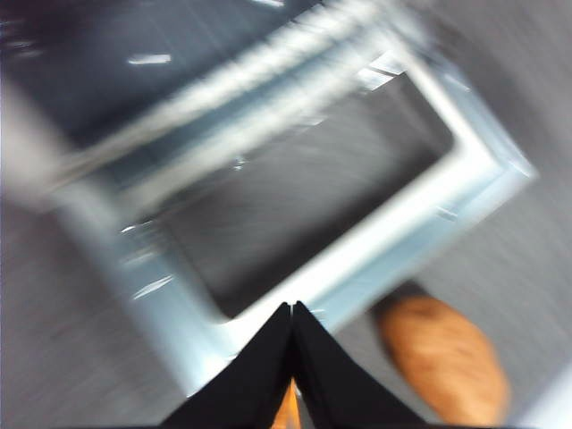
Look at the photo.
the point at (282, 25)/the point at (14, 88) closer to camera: point at (14, 88)
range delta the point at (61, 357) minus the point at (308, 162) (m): -0.057
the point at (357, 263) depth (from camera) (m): 0.271
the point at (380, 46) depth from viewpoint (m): 0.355
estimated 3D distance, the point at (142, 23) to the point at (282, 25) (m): 0.111
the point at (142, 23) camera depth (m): 0.315
